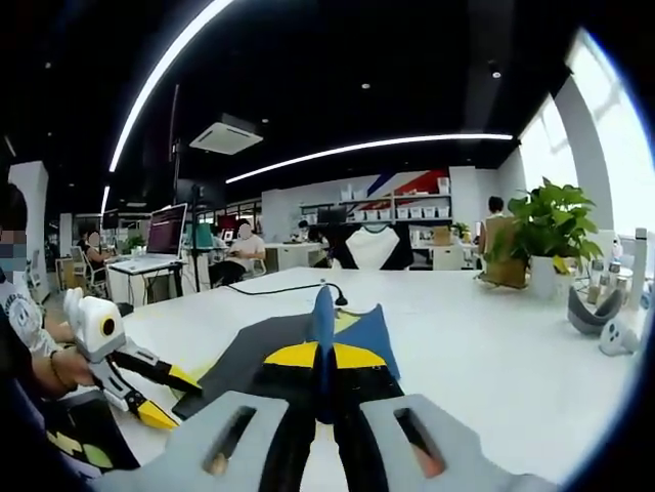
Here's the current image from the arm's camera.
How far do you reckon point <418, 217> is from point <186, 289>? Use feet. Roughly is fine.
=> 15ft
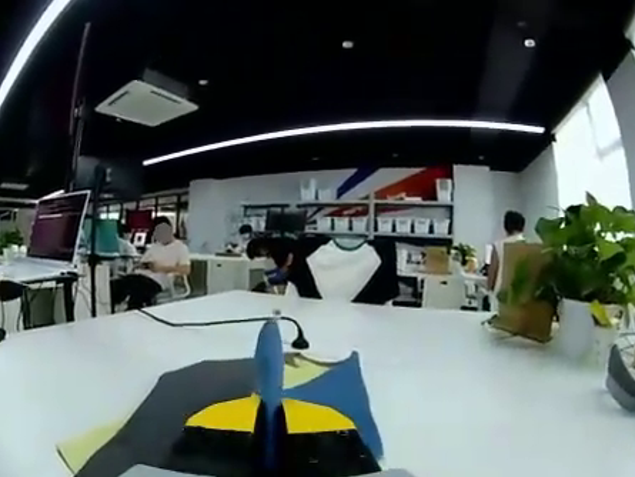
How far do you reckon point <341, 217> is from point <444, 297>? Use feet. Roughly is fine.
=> 10ft
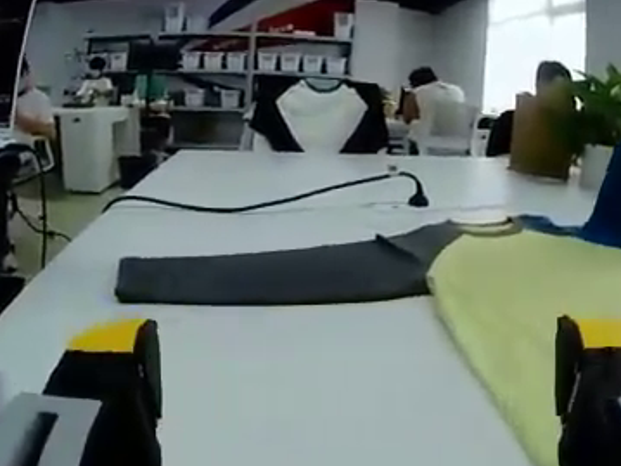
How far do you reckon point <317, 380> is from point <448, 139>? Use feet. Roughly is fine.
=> 9ft
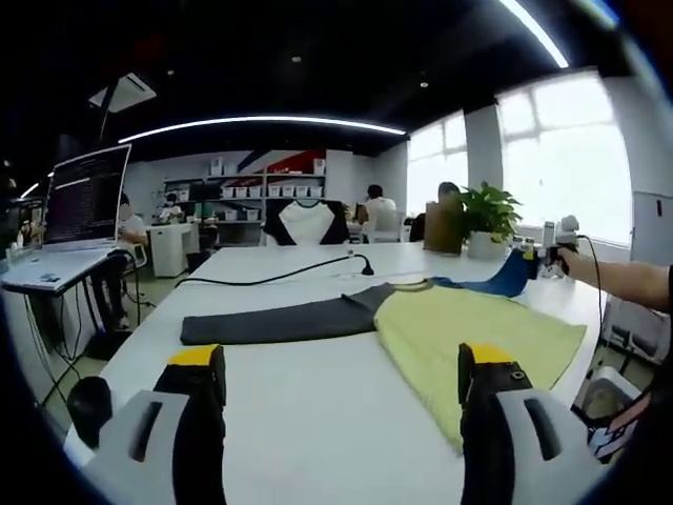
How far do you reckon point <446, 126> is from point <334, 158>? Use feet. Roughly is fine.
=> 10ft
